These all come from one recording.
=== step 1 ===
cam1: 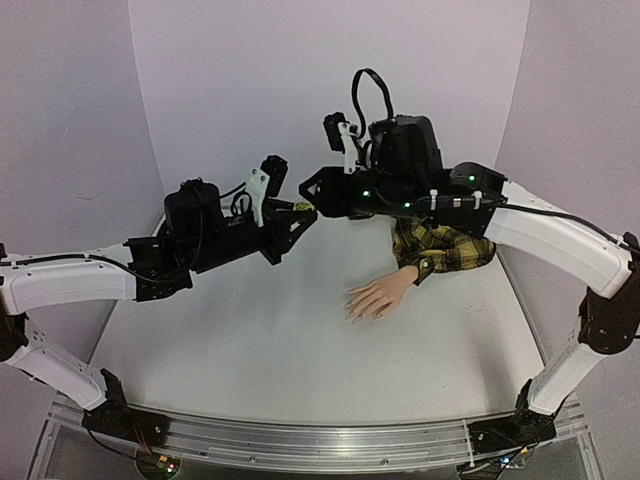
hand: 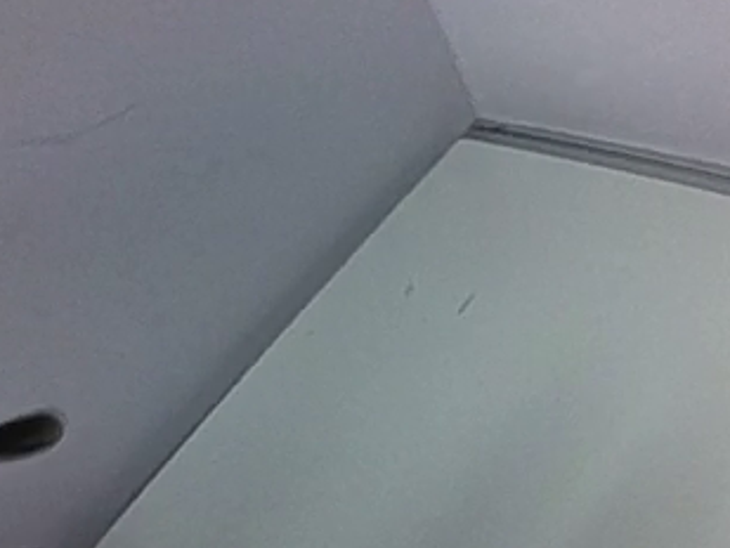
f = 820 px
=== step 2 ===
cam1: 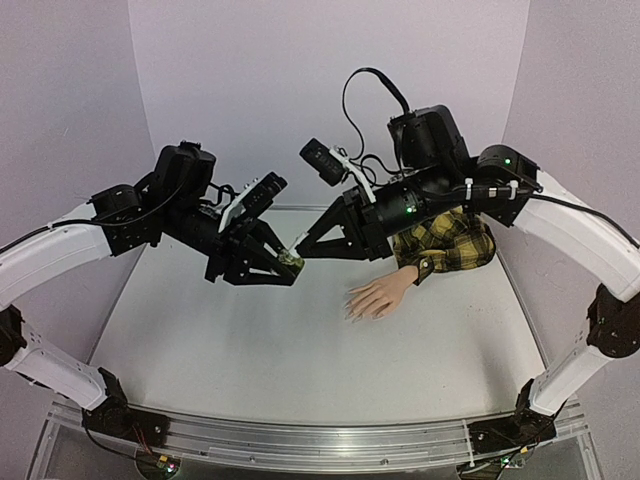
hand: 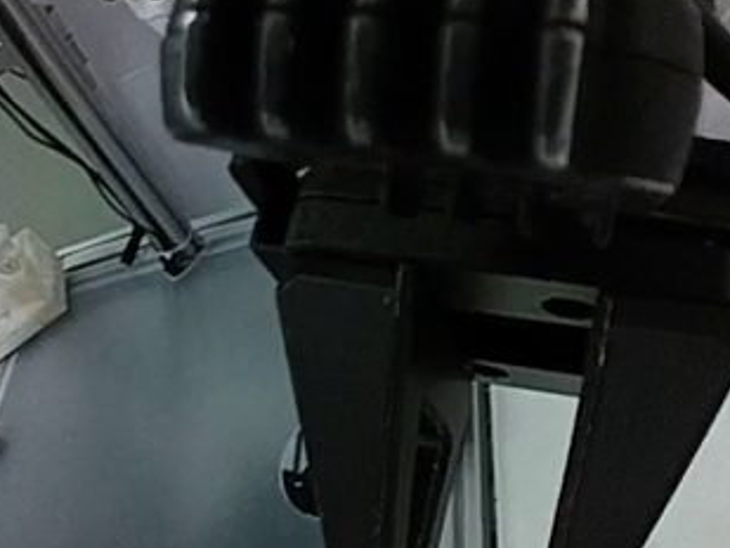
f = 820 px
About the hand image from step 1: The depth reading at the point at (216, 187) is 695 mm.
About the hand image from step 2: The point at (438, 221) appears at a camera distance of 119 mm.
